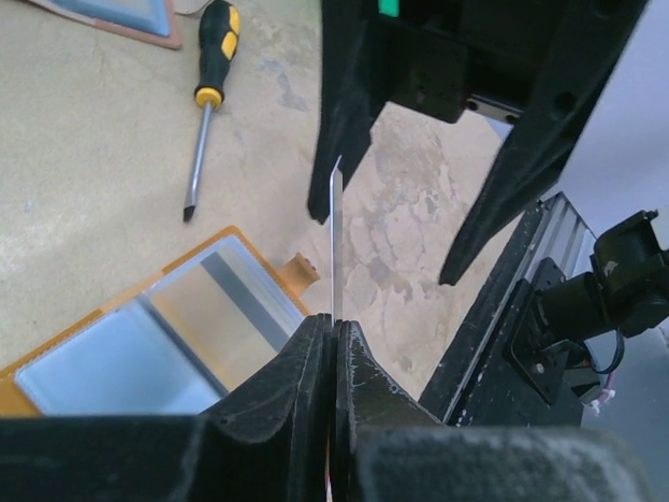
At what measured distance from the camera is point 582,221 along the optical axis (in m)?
0.708

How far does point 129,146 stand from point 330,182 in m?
0.156

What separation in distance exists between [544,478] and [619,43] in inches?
6.06

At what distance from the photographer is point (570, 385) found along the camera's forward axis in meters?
0.453

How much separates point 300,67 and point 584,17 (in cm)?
33.5

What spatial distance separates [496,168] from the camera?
17.2 cm

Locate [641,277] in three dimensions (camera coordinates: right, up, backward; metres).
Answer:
(0.258, -0.023, -0.371)

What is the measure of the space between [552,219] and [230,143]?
19.40 inches

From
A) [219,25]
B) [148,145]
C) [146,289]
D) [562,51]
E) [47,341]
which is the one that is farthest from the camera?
[219,25]

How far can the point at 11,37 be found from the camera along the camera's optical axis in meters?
0.274

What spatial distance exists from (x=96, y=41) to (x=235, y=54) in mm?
113

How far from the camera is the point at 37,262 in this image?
227mm

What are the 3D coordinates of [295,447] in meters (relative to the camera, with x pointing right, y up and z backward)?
(-0.005, -0.028, -0.065)

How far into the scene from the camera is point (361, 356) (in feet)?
0.346

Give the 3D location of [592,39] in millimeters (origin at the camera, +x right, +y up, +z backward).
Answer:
(81, 67, -141)

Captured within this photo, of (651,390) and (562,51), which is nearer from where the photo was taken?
(562,51)

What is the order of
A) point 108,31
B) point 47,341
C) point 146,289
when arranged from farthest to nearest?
point 108,31 → point 146,289 → point 47,341

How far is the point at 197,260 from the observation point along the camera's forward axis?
25.9cm

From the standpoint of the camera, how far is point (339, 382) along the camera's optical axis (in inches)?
3.65

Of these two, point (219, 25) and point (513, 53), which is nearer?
point (513, 53)

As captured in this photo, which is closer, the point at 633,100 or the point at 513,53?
the point at 513,53

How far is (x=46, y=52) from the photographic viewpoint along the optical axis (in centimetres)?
28.2

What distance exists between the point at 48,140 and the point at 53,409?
0.480 feet
